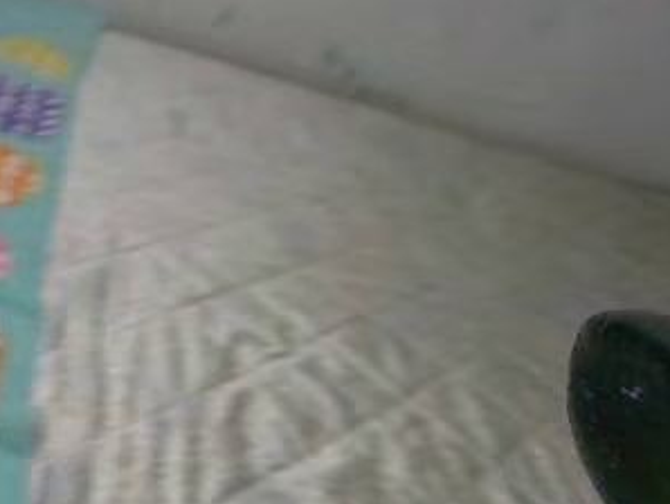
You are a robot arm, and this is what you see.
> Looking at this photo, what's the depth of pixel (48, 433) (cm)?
61.7 centimeters.
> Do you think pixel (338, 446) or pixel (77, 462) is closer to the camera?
Pixel (77, 462) is the nearer one.
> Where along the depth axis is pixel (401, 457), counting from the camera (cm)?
I'd estimate 74.7 centimeters.
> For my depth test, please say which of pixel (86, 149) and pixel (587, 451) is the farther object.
Pixel (86, 149) is further away.
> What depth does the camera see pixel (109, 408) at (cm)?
Somewhere near 66.2 centimeters.
